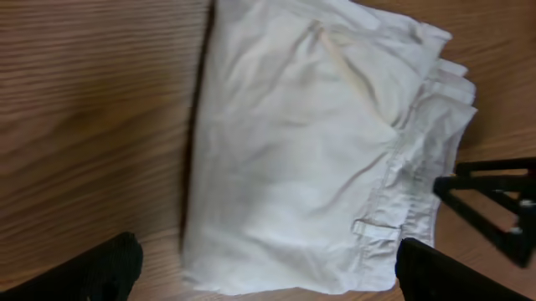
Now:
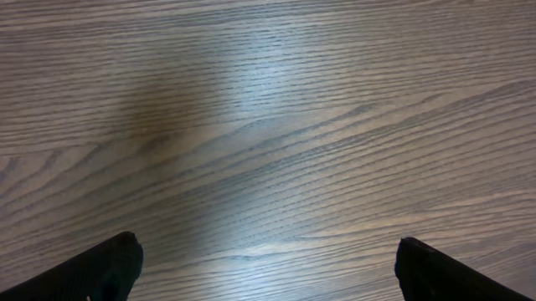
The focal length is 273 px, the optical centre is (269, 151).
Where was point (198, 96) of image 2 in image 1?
[118, 68]
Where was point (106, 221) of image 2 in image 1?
[21, 209]
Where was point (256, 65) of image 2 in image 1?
[180, 34]
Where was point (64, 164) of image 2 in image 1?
out of view
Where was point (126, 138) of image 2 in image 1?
[35, 116]
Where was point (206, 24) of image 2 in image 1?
out of view
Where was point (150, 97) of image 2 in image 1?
[60, 70]
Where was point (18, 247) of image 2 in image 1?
out of view
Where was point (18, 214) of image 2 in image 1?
out of view
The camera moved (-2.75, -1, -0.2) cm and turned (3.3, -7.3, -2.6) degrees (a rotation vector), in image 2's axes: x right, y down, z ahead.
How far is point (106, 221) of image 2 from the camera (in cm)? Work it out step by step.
In image 1: (21, 209)
Lens distortion: small
With the camera's turn undone = (21, 209) rotated by (-3.3, 7.3, 2.6) degrees = (73, 209)
Shift in x = 73 - 106 = -33 px
Pixels from centre = 73 - 269 = -196 px
Depth = (focal length * move right - pixels from centre * move ahead) / shift = (273 * (-2.75) - (-196) * (-0.2)) / (-33) = (-750.75 - 39.2) / (-33) = -789.95 / (-33) = 23.9 cm
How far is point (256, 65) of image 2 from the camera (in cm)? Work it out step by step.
In image 1: (180, 34)
Lens distortion: small
With the camera's turn undone = (180, 34) rotated by (-3.3, 7.3, 2.6) degrees = (223, 53)
Shift in x = 223 - 256 = -33 px
Pixels from centre = 223 - 269 = -46 px
Depth = (focal length * move right - pixels from centre * move ahead) / shift = (273 * (-2.75) - (-46) * (-0.2)) / (-33) = (-750.75 - 9.2) / (-33) = -759.95 / (-33) = 23.0 cm
